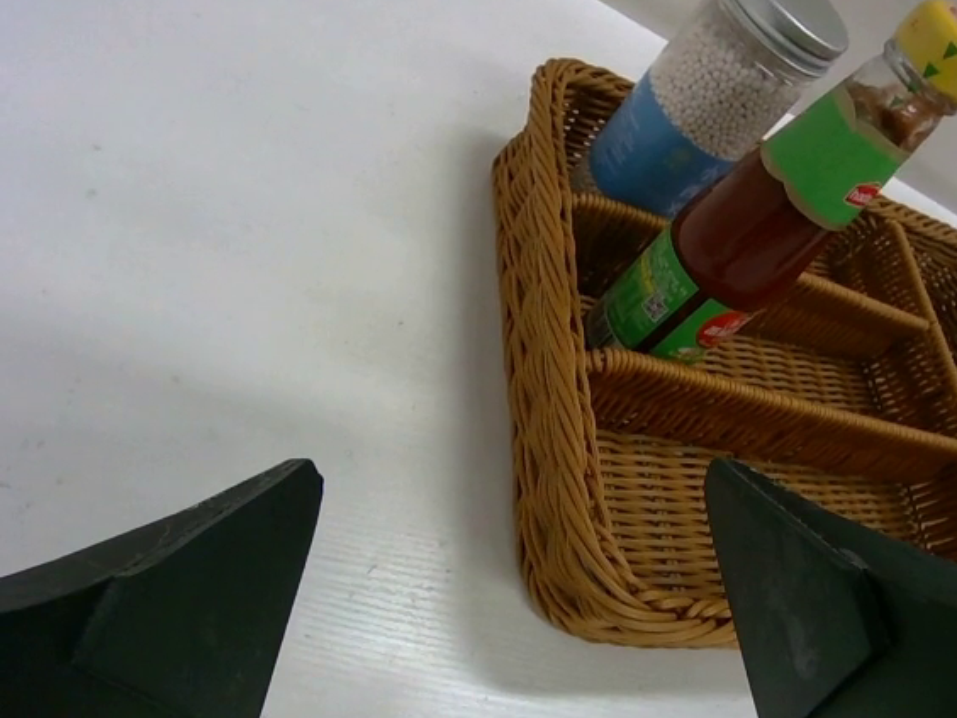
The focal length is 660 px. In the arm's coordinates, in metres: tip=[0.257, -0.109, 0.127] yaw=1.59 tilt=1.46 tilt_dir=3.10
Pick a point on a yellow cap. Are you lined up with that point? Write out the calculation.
Yellow cap: pixel (947, 48)
Where the gripper would land if it went straight down: (365, 601)
Gap right in the picture: about 0.094 m
Gap up in the picture: about 0.118 m
Picture right, in the arm's axes = (cos(yaw), sin(yaw)) = (cos(1.59), sin(1.59)) = (-0.019, 1.000)
Picture up, in the arm's axes = (-sin(yaw), cos(yaw)) = (-1.000, -0.019)
Move = gap right * picture right + gap up * picture up = 0.094 * (-0.019, 1.000) + 0.118 * (-1.000, -0.019) = (-0.120, 0.092) m
New position = tip + move = (0.257, -0.109) + (-0.120, 0.092) = (0.137, -0.017) m
Length of the move = sqrt((-0.120)^2 + 0.092^2) = 0.151 m
Lined up (within 0.02 m)? 0.151 >= 0.02, so no
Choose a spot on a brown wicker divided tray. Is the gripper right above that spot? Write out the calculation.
Brown wicker divided tray: pixel (839, 392)
Where the gripper would land if it went straight down: (365, 601)
Gap right in the picture: about 0.274 m
Gap up in the picture: about 0.160 m
Picture right, in the arm's axes = (cos(yaw), sin(yaw)) = (cos(1.59), sin(1.59)) = (-0.019, 1.000)
Picture up, in the arm's axes = (-sin(yaw), cos(yaw)) = (-1.000, -0.019)
Move = gap right * picture right + gap up * picture up = 0.274 * (-0.019, 1.000) + 0.160 * (-1.000, -0.019) = (-0.165, 0.271) m
New position = tip + move = (0.257, -0.109) + (-0.165, 0.271) = (0.092, 0.162) m
Length of the move = sqrt((-0.165)^2 + 0.271^2) = 0.317 m
Lined up (within 0.02 m)? 0.317 >= 0.02, so no
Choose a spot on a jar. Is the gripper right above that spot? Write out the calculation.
Jar: pixel (755, 43)
Where the gripper would land if it went straight down: (365, 601)
Gap right in the picture: about 0.083 m
Gap up in the picture: about 0.184 m
Picture right, in the arm's axes = (cos(yaw), sin(yaw)) = (cos(1.59), sin(1.59)) = (-0.019, 1.000)
Picture up, in the arm's axes = (-sin(yaw), cos(yaw)) = (-1.000, -0.019)
Move = gap right * picture right + gap up * picture up = 0.083 * (-0.019, 1.000) + 0.184 * (-1.000, -0.019) = (-0.186, 0.080) m
New position = tip + move = (0.257, -0.109) + (-0.186, 0.080) = (0.071, -0.029) m
Length of the move = sqrt((-0.186)^2 + 0.080^2) = 0.202 m
Lined up (within 0.02 m)? 0.202 >= 0.02, so no
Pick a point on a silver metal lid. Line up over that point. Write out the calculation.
Silver metal lid: pixel (793, 19)
Where the gripper would land if it went straight down: (365, 601)
Gap right in the picture: about 0.089 m
Gap up in the picture: about 0.186 m
Picture right, in the arm's axes = (cos(yaw), sin(yaw)) = (cos(1.59), sin(1.59)) = (-0.019, 1.000)
Picture up, in the arm's axes = (-sin(yaw), cos(yaw)) = (-1.000, -0.019)
Move = gap right * picture right + gap up * picture up = 0.089 * (-0.019, 1.000) + 0.186 * (-1.000, -0.019) = (-0.188, 0.085) m
New position = tip + move = (0.257, -0.109) + (-0.188, 0.085) = (0.069, -0.024) m
Length of the move = sqrt((-0.188)^2 + 0.085^2) = 0.206 m
Lined up to begin with (within 0.02 m)? 0.206 >= 0.02, so no
